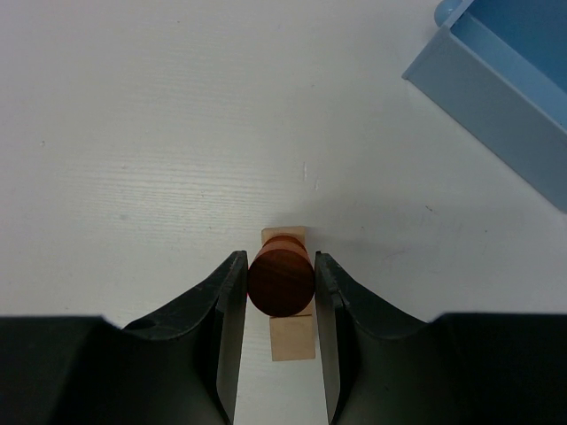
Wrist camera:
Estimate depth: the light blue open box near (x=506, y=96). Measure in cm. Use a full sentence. The estimated depth of the light blue open box near (x=506, y=96) from the camera is 20.5cm.
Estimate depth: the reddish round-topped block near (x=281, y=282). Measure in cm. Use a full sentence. The estimated depth of the reddish round-topped block near (x=281, y=282) from the camera is 14.1cm.
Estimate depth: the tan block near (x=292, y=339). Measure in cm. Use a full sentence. The estimated depth of the tan block near (x=292, y=339) from the camera is 23.5cm.
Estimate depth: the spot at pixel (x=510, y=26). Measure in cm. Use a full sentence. The estimated depth of the spot at pixel (x=510, y=26) from the camera is 25.0cm.
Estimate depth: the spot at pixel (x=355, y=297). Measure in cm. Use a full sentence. The estimated depth of the spot at pixel (x=355, y=297) from the camera is 9.2cm.
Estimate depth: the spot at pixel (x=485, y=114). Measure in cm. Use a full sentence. The estimated depth of the spot at pixel (x=485, y=114) from the camera is 23.2cm.
